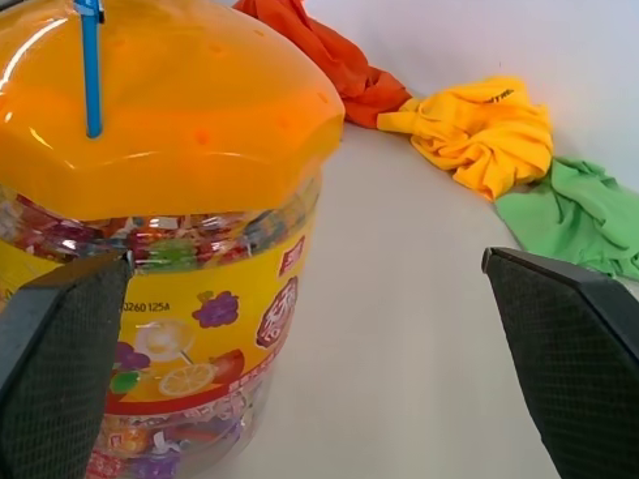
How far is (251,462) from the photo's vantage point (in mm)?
285

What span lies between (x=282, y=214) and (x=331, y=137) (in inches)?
1.34

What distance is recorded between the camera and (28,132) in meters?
0.12

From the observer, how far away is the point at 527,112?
656 millimetres

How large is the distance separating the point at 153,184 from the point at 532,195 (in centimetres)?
54.2

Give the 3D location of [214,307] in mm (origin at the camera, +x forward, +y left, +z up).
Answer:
(180, 37, -24)

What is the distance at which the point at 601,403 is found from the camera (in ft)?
0.23

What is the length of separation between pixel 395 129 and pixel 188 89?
0.56 metres

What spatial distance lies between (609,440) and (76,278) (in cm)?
7.8

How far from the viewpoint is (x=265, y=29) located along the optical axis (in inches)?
7.49

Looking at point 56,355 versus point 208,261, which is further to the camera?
point 208,261

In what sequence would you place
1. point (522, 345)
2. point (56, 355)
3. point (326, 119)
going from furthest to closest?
point (326, 119) > point (522, 345) > point (56, 355)

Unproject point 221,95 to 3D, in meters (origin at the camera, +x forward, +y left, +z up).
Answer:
(0.145, 0.029, 0.042)

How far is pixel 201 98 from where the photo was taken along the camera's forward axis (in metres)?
0.14

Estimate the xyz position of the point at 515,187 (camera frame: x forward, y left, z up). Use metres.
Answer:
(0.627, -0.233, 0.063)

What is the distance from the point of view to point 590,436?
0.07m

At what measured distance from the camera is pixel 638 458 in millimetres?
64

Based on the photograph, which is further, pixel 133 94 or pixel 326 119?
pixel 326 119

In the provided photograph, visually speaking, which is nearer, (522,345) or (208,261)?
(522,345)

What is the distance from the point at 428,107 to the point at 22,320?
649mm

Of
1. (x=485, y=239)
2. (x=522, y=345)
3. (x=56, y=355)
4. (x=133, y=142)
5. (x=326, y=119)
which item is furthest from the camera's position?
(x=485, y=239)

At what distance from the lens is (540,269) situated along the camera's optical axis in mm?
86

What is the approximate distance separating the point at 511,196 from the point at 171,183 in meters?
0.53
